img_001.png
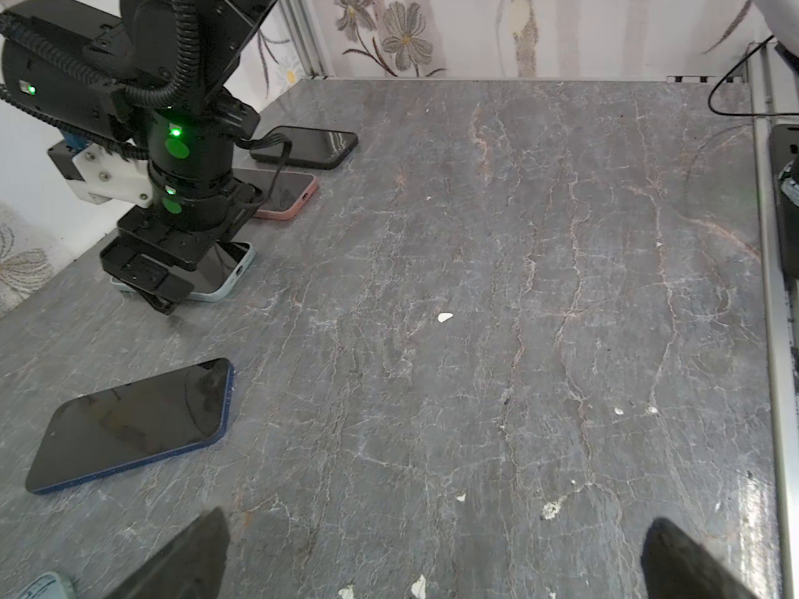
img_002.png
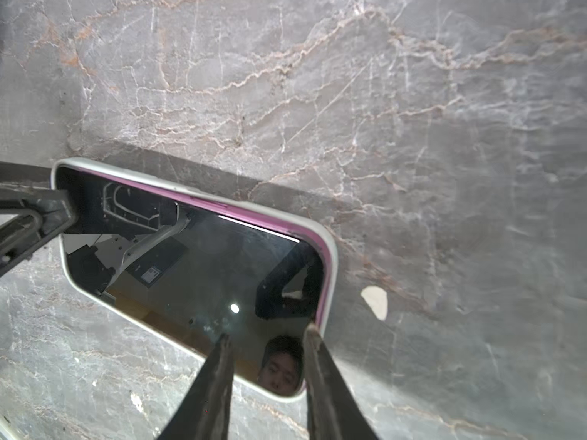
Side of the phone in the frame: left.
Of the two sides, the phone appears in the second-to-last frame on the left.
